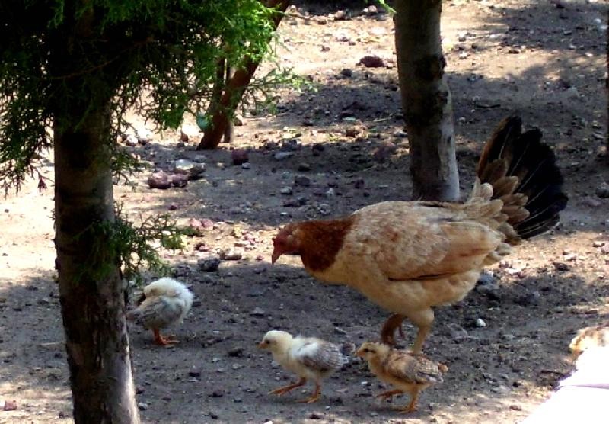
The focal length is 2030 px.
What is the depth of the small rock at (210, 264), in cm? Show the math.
Opposite edges: (197, 263), (220, 263)
True size ≈ 16.7 cm
Size in the image = 220 - 197 = 23 px
Distance from the camera = focal length × true size / size in the image = 2030 × 16.7 / 23 = 1474.0 cm
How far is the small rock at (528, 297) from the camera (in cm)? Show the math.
Opposite edges: (515, 300), (540, 298)
True size ≈ 16.9 cm
Size in the image = √((540 - 515)² + (300 - 298)²) = 25 px
Distance from the camera = focal length × true size / size in the image = 2030 × 16.9 / 25 = 1372.3 cm
